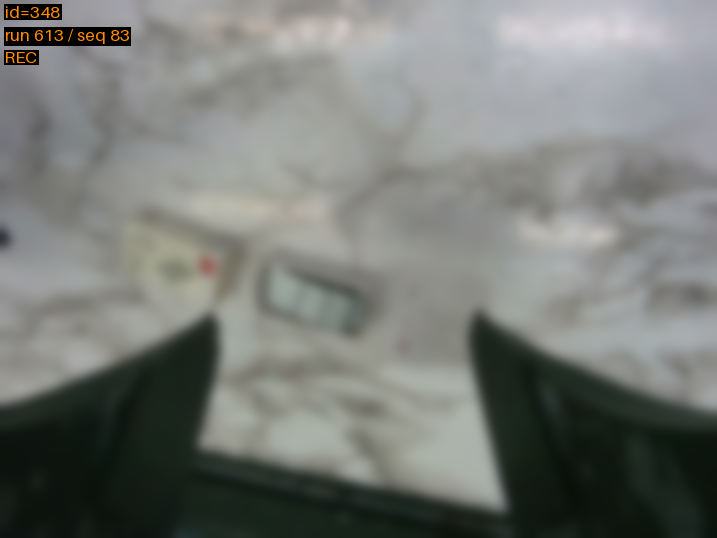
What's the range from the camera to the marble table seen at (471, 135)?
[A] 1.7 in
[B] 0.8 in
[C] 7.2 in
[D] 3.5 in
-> C
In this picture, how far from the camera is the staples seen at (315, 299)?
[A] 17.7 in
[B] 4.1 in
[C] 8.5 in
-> C
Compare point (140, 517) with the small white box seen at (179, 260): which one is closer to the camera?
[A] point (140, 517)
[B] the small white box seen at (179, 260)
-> A
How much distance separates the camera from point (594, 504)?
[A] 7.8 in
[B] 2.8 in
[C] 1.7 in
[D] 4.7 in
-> B
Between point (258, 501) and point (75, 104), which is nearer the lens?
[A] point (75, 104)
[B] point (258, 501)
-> A
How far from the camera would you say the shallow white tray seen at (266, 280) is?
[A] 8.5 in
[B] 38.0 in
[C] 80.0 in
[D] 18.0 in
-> A
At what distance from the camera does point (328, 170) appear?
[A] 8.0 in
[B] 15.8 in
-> A
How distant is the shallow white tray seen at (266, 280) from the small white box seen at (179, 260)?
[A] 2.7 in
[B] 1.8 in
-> B
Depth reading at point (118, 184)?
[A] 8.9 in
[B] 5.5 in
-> A
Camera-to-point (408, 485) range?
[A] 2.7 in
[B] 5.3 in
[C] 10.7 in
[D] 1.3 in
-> C
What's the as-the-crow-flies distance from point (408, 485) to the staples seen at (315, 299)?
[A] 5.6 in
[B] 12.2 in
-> A
